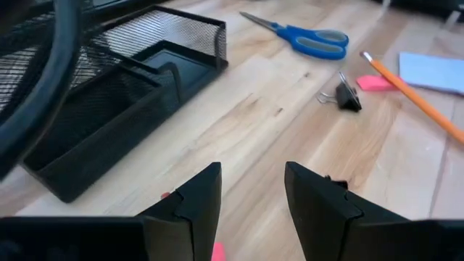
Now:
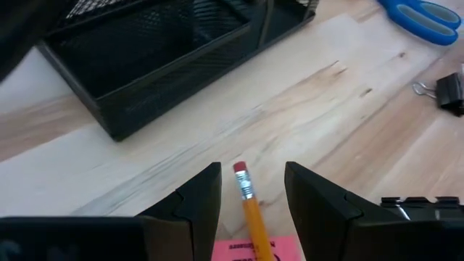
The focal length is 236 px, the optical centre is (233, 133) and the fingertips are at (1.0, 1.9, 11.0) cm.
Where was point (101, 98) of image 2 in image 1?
[44, 169]
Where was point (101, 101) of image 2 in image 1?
[45, 171]
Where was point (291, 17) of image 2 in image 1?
[208, 69]
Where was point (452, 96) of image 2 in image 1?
[345, 98]
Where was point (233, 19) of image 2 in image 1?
[151, 86]
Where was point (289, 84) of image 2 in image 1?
[212, 122]
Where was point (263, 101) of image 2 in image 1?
[190, 141]
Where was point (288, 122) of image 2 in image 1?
[213, 152]
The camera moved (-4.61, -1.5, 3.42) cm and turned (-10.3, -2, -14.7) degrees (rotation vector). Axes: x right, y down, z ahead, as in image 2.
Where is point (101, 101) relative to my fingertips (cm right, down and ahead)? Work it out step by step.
Match in image 1: (45, 171)
Lens distortion: too large to triangulate
Estimated depth ≈ 9.9 cm
Right of the camera = (x - centre x) * depth / focal length = (101 - 233) * 9.9 / 236 = -5.5 cm
Down from the camera = (y - centre y) * depth / focal length = (101 - 133) * 9.9 / 236 = -1.3 cm
Offset = (right, down, depth) - fingertips = (-5.5, -1.3, 9.9) - (1.0, 1.9, 11.0) = (-6.5, -3.2, -1.1) cm
Between the fingers? no
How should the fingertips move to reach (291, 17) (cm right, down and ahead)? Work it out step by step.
Match in image 1: (208, 69)
Lens distortion: small
Corrected for the turn = (208, 69) rotated by (10.3, 2, 14.7) degrees = (239, 18)
Disparity in x = 239 - 291 = -52 px
Pixels from centre = 239 - 233 = 6 px
Depth = (focal length * move right - pixels from centre * move ahead) / disparity = (236 * (-4.61) - 6 * 3.42) / (-52) = (-1087.96 - 20.52) / (-52) = -1108.48 / (-52) = 21.3 cm
Right of the camera = (x - centre x) * depth / focal length = (291 - 233) * 21.3 / 236 = 5.2 cm
Down from the camera = (y - centre y) * depth / focal length = (17 - 133) * 21.3 / 236 = -10.5 cm
Offset = (right, down, depth) - fingertips = (5.2, -10.5, 21.3) - (1.0, 1.9, 11.0) = (4.2, -12.4, 10.3) cm
Between the fingers? no
